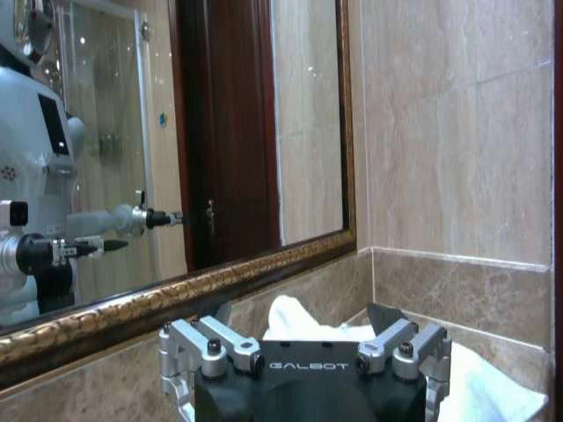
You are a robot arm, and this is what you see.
From the camera, how far is the towel located at (479, 388)? Give it in centimetres. Digits only. 45.1
nearer the camera? the spot at (518, 270) or the spot at (441, 134) spot at (518, 270)
distance from camera to the spot at (162, 190)? Give it in centimetres. Digits only. 175.2
